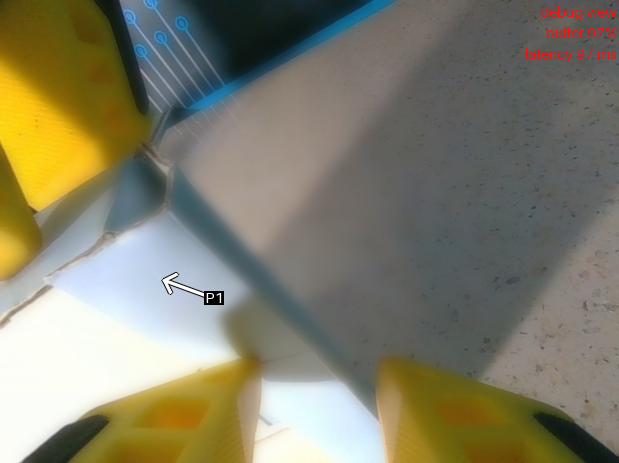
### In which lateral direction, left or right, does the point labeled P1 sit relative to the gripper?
The answer is left.

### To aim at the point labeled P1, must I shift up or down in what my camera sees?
Up.

